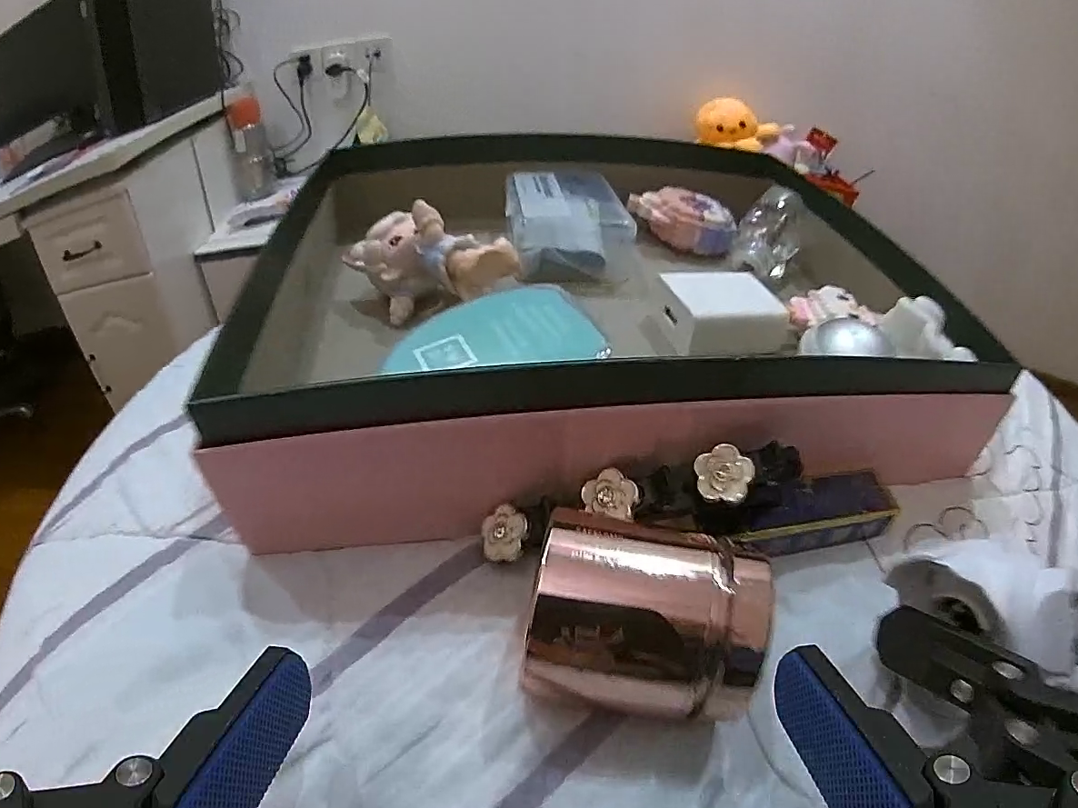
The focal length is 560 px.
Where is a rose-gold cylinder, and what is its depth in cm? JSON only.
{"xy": [644, 619], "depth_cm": 11.2}
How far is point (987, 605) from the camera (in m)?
0.105
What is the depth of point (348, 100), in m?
1.026
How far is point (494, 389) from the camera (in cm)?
13.0
